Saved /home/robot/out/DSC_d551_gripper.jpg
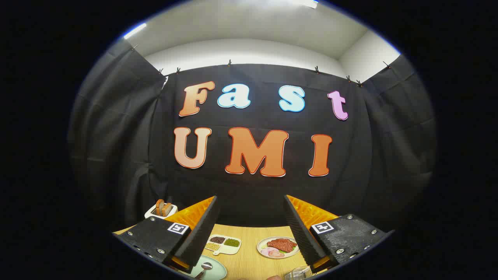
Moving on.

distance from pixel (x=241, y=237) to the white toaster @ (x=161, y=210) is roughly 17.3in
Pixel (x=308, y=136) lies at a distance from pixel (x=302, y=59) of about 35.3in.
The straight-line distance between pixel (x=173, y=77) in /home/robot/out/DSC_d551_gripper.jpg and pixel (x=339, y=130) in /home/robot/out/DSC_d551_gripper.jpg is 57.9in.
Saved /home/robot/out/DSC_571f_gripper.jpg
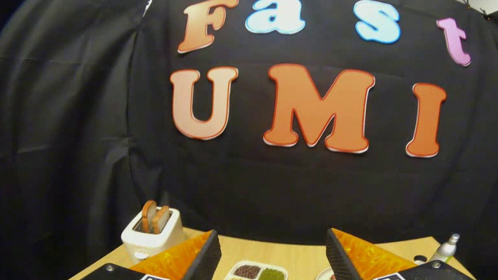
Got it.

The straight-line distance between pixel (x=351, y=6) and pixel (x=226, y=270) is 44.9in.
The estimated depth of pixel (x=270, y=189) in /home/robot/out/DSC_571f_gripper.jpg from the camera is 30.7in.
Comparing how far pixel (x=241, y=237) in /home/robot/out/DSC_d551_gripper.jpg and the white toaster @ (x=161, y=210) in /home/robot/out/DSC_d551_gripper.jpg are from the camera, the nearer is the white toaster @ (x=161, y=210) in /home/robot/out/DSC_d551_gripper.jpg.
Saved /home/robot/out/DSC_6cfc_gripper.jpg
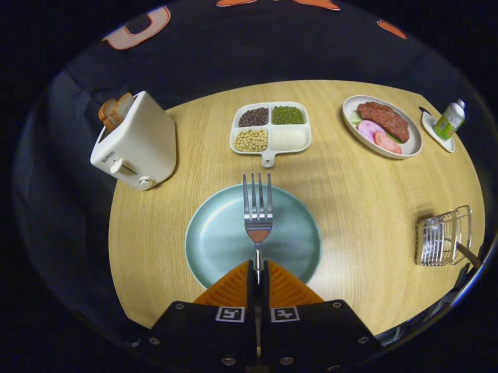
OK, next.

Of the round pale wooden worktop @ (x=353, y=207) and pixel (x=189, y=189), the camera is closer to the round pale wooden worktop @ (x=353, y=207).
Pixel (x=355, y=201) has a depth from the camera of 9.6in.
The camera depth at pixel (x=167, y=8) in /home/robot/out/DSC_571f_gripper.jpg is 31.3in.
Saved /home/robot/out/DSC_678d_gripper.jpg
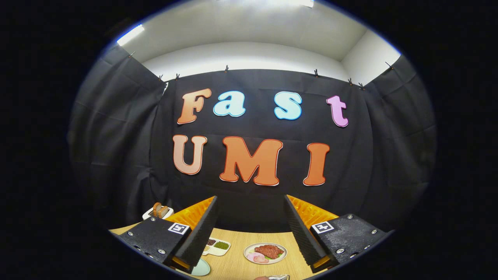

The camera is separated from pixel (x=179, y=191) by 32.6in.
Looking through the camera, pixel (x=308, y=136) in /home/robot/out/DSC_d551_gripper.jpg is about 29.7in away.
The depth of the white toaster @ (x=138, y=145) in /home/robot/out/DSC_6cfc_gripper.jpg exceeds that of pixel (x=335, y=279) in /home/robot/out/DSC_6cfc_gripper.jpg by 1.6in.
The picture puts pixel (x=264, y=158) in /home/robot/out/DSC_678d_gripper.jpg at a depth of 30.0in.
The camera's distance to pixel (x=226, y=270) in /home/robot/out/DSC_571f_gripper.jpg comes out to 20.2in.
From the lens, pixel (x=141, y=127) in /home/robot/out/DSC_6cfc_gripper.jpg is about 9.7in away.
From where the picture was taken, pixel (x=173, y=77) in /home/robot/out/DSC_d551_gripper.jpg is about 33.4in away.
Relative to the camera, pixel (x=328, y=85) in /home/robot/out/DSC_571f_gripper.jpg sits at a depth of 25.9in.
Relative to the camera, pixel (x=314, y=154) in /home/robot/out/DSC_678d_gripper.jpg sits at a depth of 29.2in.
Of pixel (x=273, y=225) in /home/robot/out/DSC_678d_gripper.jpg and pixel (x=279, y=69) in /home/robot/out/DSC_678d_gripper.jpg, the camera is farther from pixel (x=279, y=69) in /home/robot/out/DSC_678d_gripper.jpg.
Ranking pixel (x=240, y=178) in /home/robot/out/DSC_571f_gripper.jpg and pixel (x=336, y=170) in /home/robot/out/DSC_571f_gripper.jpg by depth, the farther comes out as pixel (x=240, y=178) in /home/robot/out/DSC_571f_gripper.jpg.
